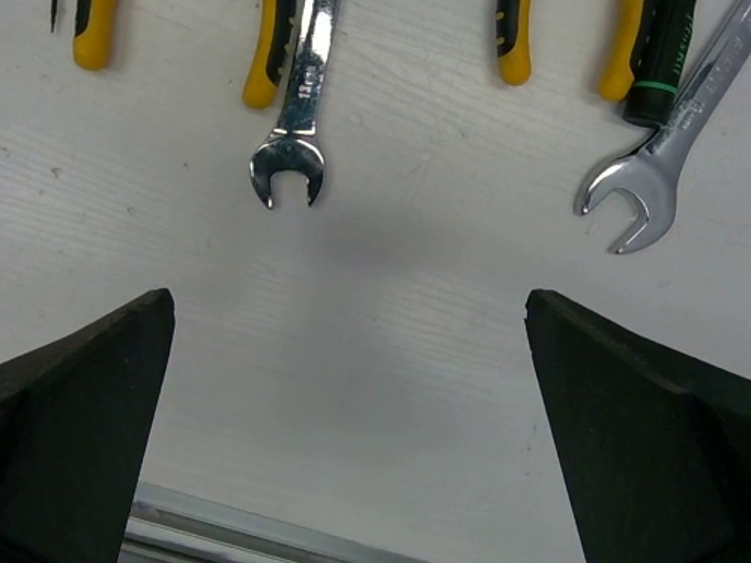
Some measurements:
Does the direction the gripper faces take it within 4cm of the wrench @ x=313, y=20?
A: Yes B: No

A

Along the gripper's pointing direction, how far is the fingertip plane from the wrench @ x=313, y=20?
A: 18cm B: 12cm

B

